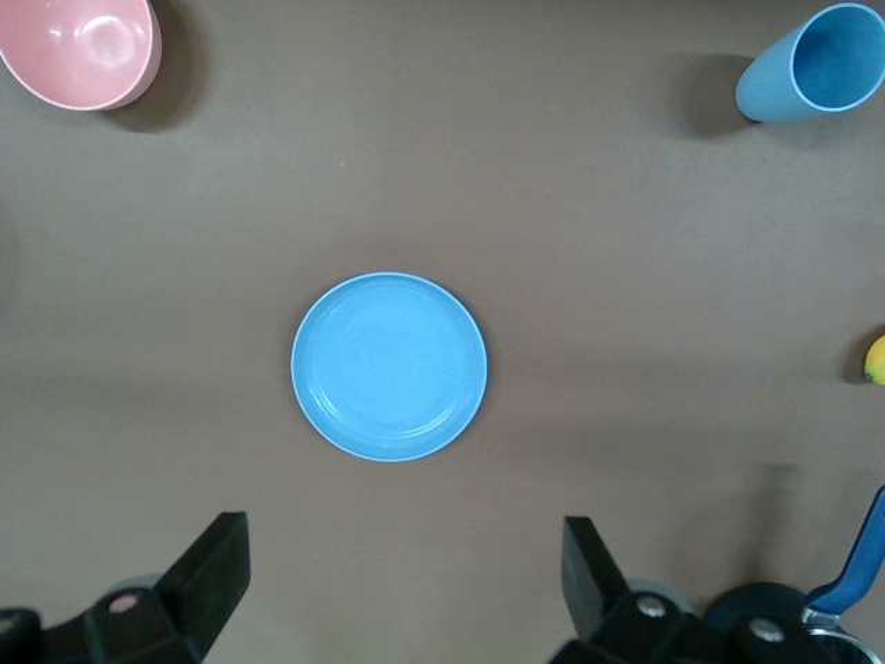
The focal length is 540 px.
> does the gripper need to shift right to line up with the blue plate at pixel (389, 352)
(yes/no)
no
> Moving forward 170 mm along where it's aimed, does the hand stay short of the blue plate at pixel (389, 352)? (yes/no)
yes
